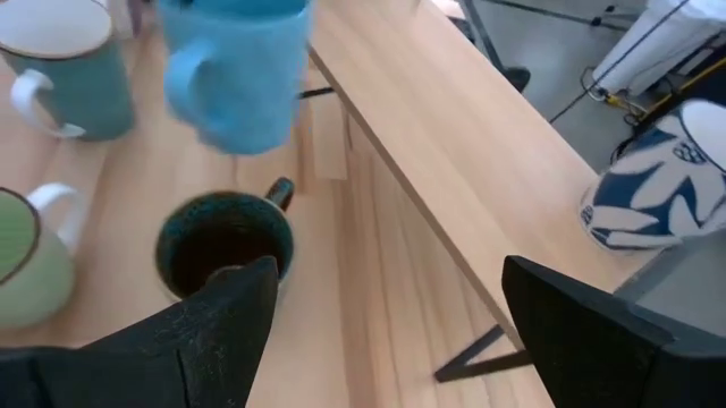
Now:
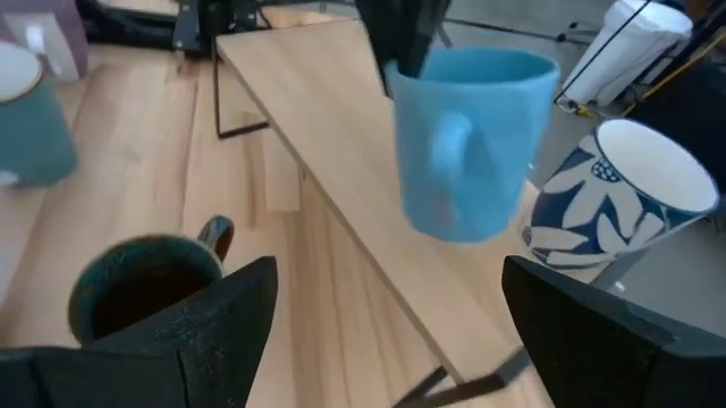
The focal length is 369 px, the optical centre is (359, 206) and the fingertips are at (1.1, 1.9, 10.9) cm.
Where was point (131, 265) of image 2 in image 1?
[204, 219]
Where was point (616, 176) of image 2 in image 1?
[702, 157]
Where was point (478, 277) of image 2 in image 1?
[538, 251]
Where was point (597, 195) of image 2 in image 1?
[676, 176]
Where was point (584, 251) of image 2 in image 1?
[651, 232]
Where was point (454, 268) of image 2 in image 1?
[515, 240]
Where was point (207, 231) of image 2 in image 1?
[272, 191]
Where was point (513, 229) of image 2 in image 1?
[570, 208]
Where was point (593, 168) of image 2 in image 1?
[676, 149]
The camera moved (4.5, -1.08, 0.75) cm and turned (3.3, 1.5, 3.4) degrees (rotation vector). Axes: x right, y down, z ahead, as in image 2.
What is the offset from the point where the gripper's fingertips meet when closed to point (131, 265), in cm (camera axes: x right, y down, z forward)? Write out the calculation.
Same point in image 1: (204, 219)
Lens distortion: small
Corrected for the turn = (204, 219) rotated by (-3.3, -1.5, -3.4) degrees = (193, 250)
Parallax in x = 193 − 131 = 62 px
Pixels from centre = 193 − 359 = -166 px
Depth = (focal length × move right − pixels from centre × move ahead) ÷ parallax = (369 × 4.5 − (-166) × 0.75) ÷ 62 = (1660.5 − (-124.5)) ÷ 62 = 1785 ÷ 62 = 28.8 cm
Right of the camera ≈ -18.1 cm
Down from the camera ≈ 4.7 cm
Offset = (right, down, depth) − fingertips = (-18.1, 4.7, 28.8) − (1.1, 1.9, 10.9) = (-19.2, 2.8, 17.9) cm
Between the fingers? no
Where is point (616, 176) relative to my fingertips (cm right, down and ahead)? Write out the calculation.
Same point in image 1: (702, 157)
Lens distortion: small
Corrected for the turn = (702, 157) rotated by (-3.3, -1.5, -3.4) degrees = (679, 160)
Parallax in x = 679 − 616 = 63 px
Pixels from centre = 679 − 359 = 320 px
Depth = (focal length × move right − pixels from centre × move ahead) ÷ parallax = (369 × 4.5 − 320 × 0.75) ÷ 63 = (1660.5 − 240) ÷ 63 = 1420.5 ÷ 63 = 22.5 cm
Right of the camera ≈ 15.9 cm
Down from the camera ≈ -1.9 cm
Offset = (right, down, depth) − fingertips = (15.9, -1.9, 22.5) − (1.1, 1.9, 10.9) = (14.8, -3.8, 11.6) cm
Between the fingers? no
